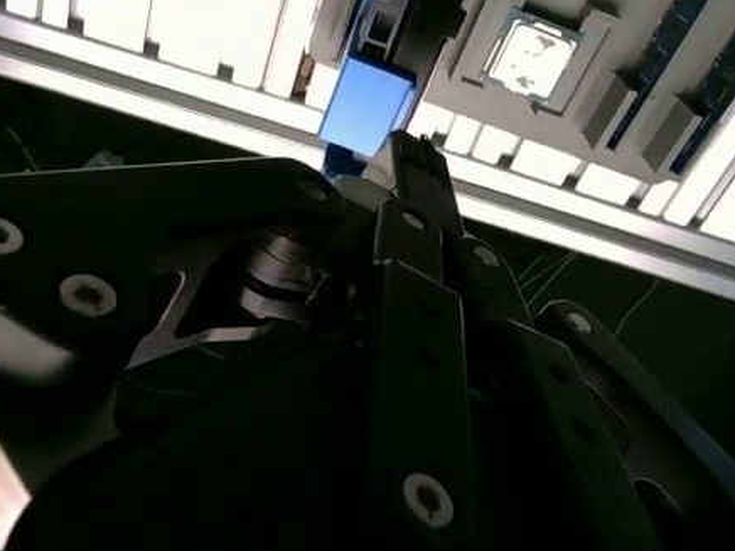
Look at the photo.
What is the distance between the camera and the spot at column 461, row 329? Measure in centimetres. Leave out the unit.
9.6
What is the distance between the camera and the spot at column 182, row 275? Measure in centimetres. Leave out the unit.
9.9
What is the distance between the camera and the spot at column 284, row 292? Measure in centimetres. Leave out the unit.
11.3
